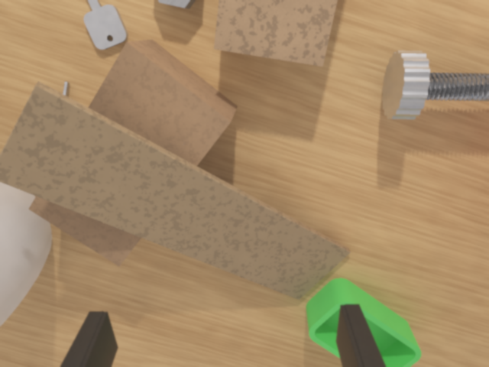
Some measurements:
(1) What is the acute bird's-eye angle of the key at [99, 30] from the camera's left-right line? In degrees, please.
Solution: 70
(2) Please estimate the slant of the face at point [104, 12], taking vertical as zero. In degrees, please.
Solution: 90
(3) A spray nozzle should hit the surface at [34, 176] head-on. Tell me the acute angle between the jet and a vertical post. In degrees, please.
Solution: 19
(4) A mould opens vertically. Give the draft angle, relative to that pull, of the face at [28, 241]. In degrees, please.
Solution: 6
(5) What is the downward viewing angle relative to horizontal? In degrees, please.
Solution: 67
